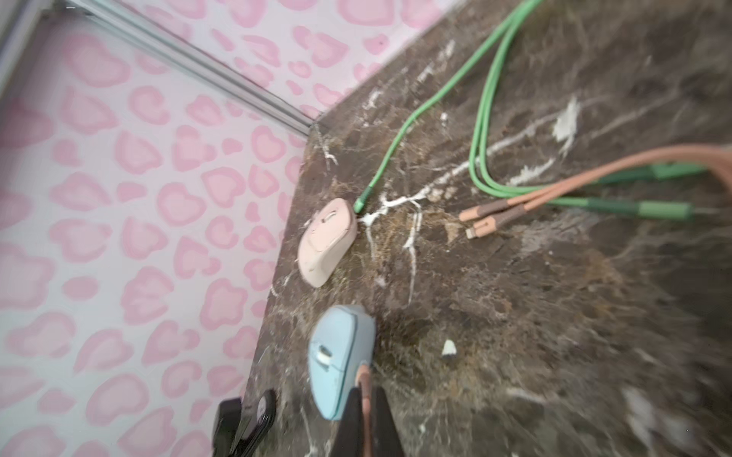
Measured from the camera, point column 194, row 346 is 45.7 cm away.
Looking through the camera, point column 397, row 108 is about 28.5 cm away.
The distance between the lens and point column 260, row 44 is 40.1 cm.
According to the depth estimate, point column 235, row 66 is 46.0 cm from the camera.
